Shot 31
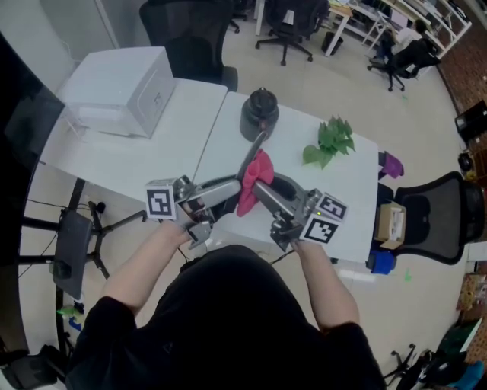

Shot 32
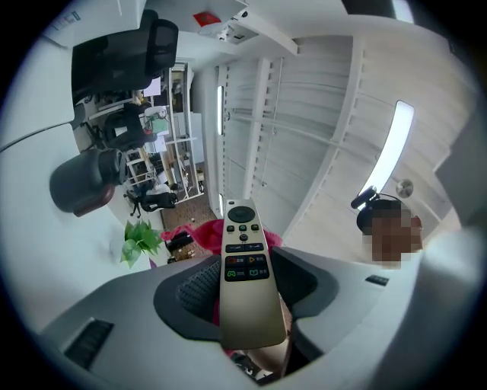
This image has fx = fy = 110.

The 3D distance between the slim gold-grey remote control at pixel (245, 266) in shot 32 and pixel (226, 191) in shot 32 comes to 4.45 m.
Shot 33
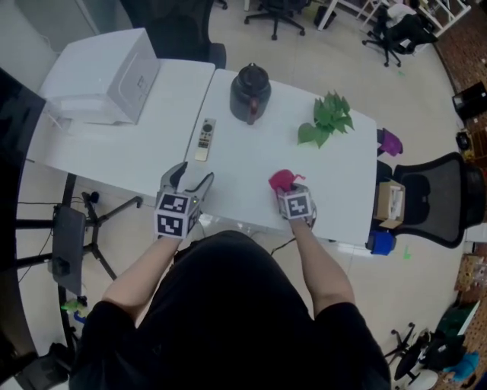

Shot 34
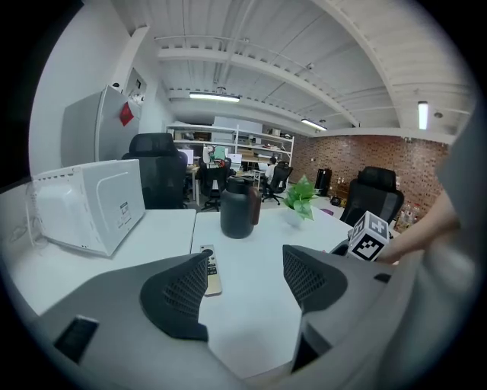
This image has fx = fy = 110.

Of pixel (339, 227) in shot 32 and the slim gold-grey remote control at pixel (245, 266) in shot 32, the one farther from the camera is pixel (339, 227) in shot 32.
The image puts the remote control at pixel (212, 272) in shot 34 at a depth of 0.24 m.
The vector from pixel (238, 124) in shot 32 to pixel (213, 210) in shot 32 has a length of 4.06 m.
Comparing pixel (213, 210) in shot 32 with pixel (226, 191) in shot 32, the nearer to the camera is pixel (226, 191) in shot 32.
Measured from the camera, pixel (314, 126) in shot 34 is 3.18 m away.
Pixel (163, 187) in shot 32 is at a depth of 2.15 m.
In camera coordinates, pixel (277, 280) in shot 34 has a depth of 0.25 m.
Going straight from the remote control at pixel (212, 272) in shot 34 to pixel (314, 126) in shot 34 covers 4.53 m.
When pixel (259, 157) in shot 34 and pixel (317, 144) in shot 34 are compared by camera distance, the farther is pixel (317, 144) in shot 34.
